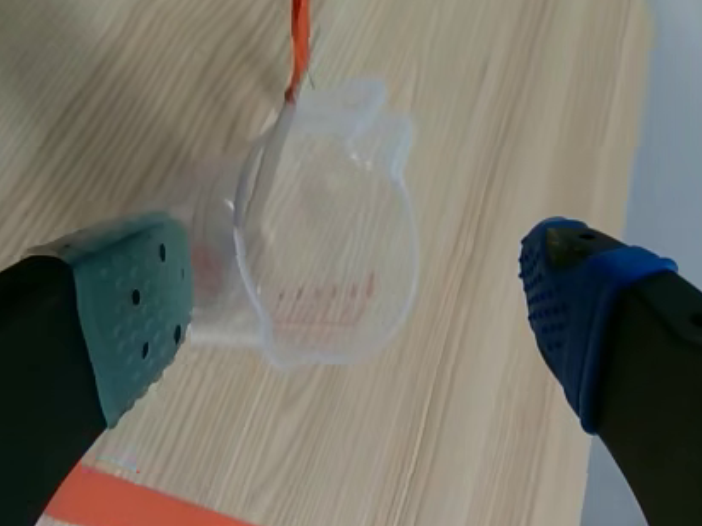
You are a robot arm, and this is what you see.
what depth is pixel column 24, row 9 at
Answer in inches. 10.2 inches
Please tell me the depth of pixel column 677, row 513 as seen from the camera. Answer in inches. 3.4 inches
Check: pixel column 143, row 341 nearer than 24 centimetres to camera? Yes
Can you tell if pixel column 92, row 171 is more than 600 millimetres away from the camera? No
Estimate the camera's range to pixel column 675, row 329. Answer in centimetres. 8.6 centimetres
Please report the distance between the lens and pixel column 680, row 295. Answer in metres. 0.093 metres
